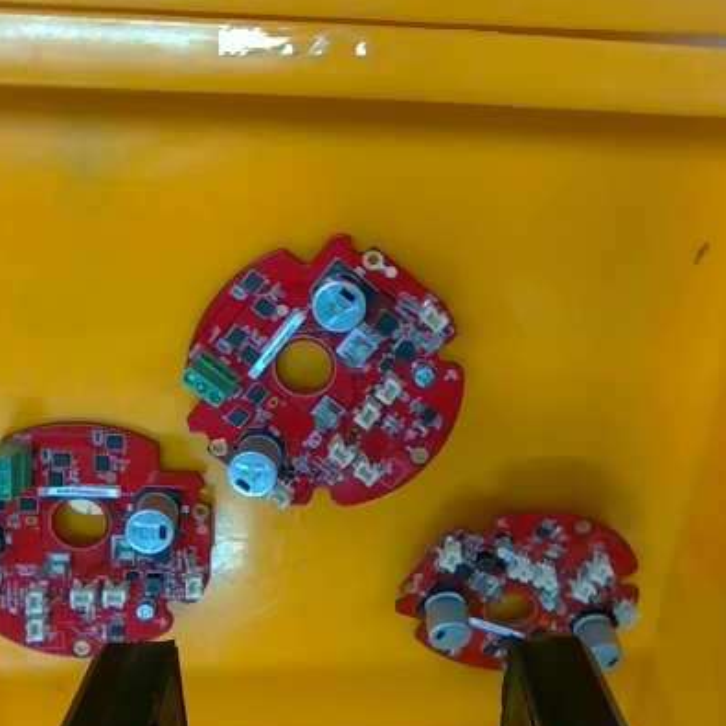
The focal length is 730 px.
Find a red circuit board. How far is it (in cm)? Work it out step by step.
Position in the image: (550, 572)
Opposite edges: (401, 588), (637, 562)
Size in the image = √((637 - 401)² + (588 - 562)²) = 237 px
Actual size ≈ 9.0 cm
Distance from the camera = focal length · actual size / size in the image = 730 · 9.0 / 237 = 27.7 cm
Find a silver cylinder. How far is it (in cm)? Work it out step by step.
Position in the image: (447, 622)
Opposite edges: (443, 592), (452, 650)
Size in the image = √((452 - 443)² + (650 - 592)²) = 59 px
Actual size ≈ 2.3 cm
Distance from the camera = focal length · actual size / size in the image = 730 · 2.3 / 59 = 28.5 cm
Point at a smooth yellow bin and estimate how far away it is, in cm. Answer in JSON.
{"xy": [576, 57], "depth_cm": 15.9}
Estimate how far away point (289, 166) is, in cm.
22.5
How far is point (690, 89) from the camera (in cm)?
16.3
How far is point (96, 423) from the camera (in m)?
0.251
